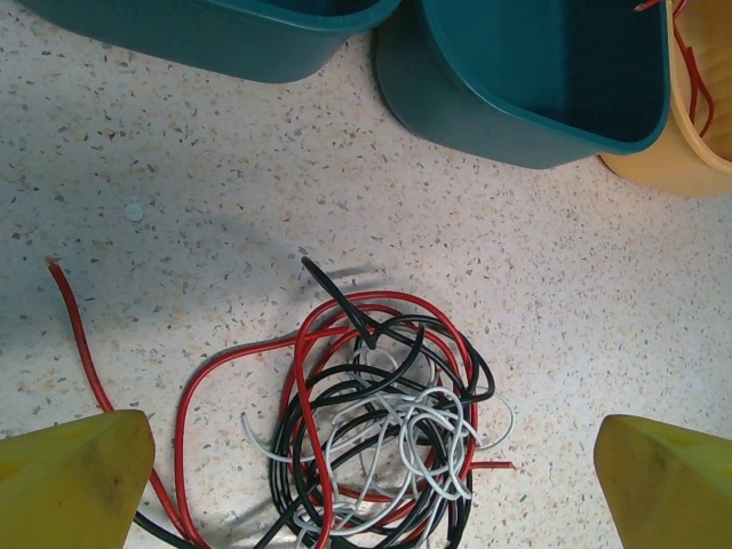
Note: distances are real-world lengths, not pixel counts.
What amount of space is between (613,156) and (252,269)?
0.250 meters

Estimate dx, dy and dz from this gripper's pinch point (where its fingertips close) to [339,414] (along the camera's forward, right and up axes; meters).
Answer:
(0.095, -0.013, -0.025)

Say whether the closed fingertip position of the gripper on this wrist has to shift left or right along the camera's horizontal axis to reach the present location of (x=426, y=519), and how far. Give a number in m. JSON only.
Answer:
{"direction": "right", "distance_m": 0.026}

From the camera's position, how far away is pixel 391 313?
214 millimetres

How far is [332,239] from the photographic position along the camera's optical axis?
0.216 metres

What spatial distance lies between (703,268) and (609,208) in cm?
11.7

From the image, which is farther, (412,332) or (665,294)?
(665,294)

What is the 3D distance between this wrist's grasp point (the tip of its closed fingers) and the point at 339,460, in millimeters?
112

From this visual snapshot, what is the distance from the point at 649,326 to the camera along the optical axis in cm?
31.5

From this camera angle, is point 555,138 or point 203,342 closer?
point 203,342

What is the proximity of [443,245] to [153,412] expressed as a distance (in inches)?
6.32

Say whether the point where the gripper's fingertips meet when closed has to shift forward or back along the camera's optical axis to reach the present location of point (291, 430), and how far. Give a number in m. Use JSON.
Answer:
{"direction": "forward", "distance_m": 0.097}

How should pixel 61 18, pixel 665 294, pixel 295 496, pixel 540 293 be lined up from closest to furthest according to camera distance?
pixel 61 18 → pixel 295 496 → pixel 540 293 → pixel 665 294

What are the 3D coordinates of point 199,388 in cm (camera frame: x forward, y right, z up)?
(18.2, -6.8, -4.7)

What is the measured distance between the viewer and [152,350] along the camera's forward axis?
176 millimetres

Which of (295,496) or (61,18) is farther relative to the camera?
(295,496)

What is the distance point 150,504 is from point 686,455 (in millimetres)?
177

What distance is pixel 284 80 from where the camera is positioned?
202 mm

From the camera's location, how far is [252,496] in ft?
0.610

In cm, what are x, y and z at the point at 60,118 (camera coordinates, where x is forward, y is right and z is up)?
(17.2, -11.9, 6.1)

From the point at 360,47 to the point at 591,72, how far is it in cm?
15.3

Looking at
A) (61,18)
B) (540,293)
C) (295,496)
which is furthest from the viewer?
(540,293)

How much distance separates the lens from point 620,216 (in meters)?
0.316

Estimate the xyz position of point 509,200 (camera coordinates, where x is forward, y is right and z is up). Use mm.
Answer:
(270, 87, 44)

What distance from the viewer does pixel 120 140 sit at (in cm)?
18.0

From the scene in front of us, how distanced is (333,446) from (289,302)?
0.215 ft

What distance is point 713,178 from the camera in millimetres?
281
